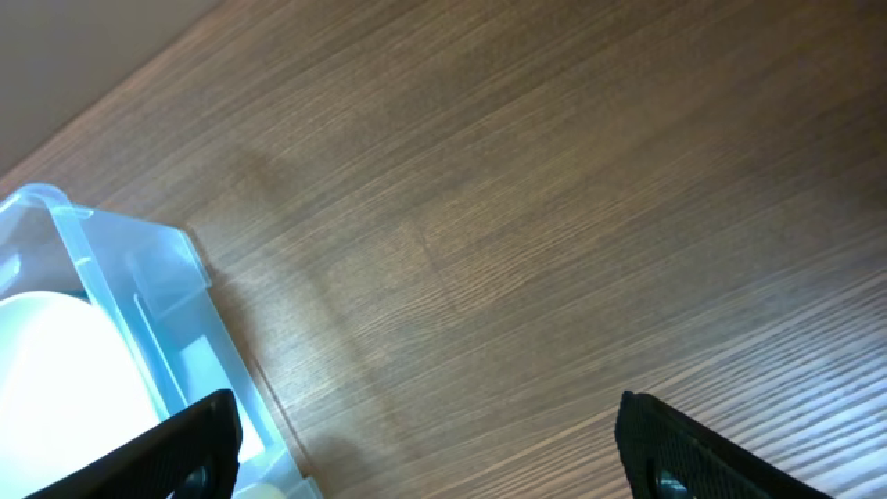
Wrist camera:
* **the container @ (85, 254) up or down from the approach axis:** Down.
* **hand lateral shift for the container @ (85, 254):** 24.8 centimetres left.
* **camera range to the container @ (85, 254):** 31.0 centimetres.
